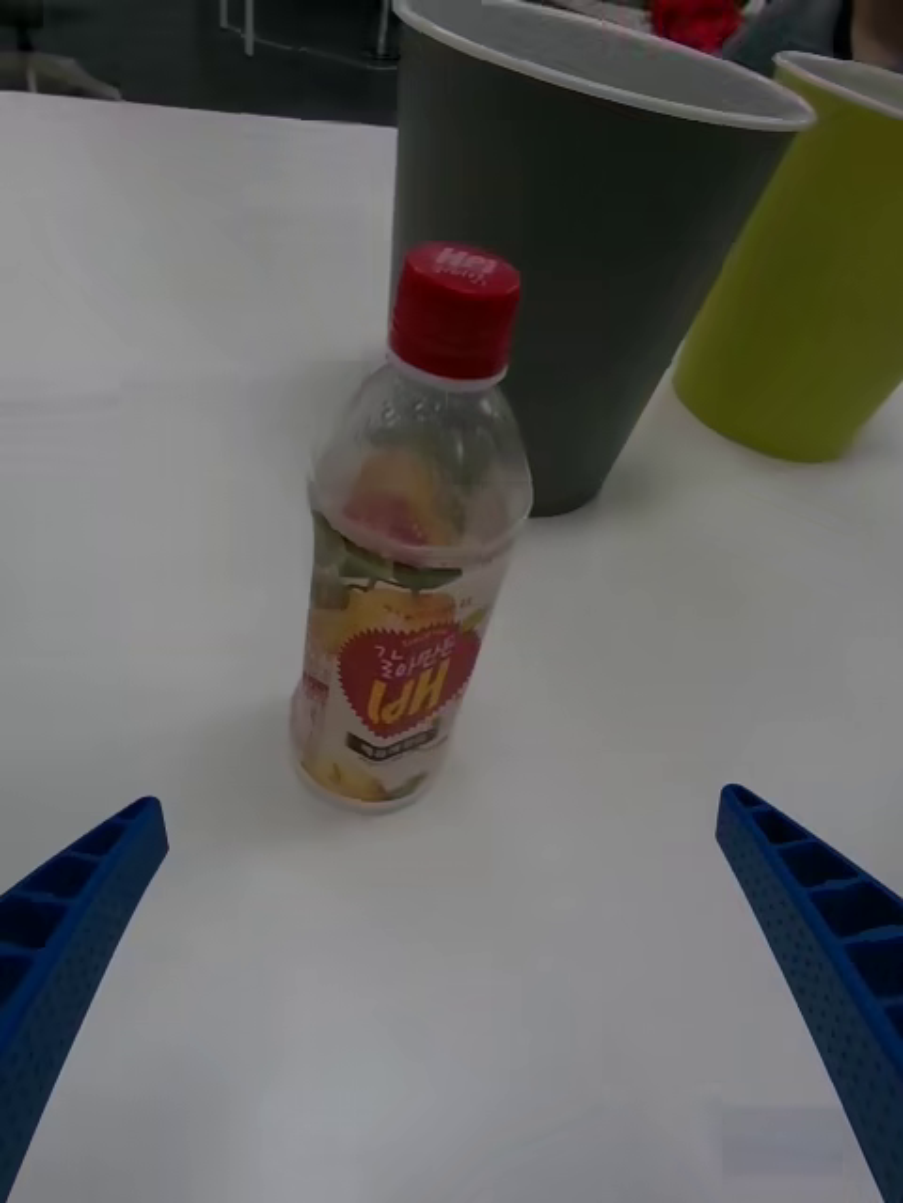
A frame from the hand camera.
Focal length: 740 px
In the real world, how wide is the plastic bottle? Roughly 0.064 meters.
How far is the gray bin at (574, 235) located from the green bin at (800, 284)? Roughly 0.251 meters.
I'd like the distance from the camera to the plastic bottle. Roughly 0.204 meters.
